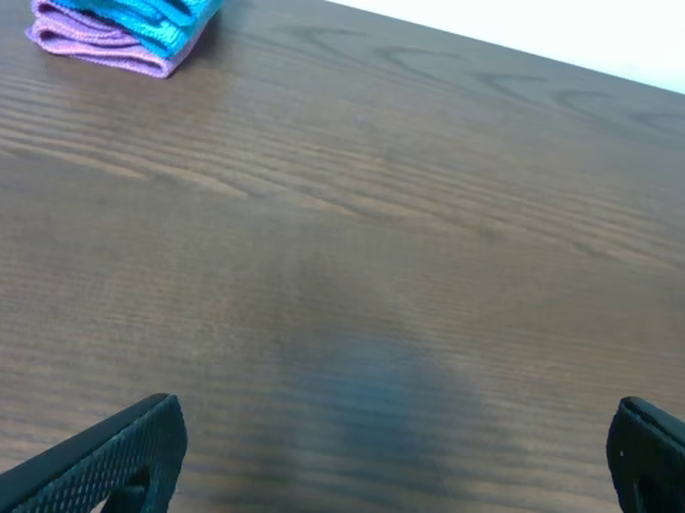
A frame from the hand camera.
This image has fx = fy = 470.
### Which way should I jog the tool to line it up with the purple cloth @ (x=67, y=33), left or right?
left

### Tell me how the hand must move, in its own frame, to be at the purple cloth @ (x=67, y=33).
24.2 centimeters to the left; 7.2 centimeters up; 30.7 centimeters forward

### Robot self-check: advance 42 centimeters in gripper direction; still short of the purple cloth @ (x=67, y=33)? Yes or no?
no

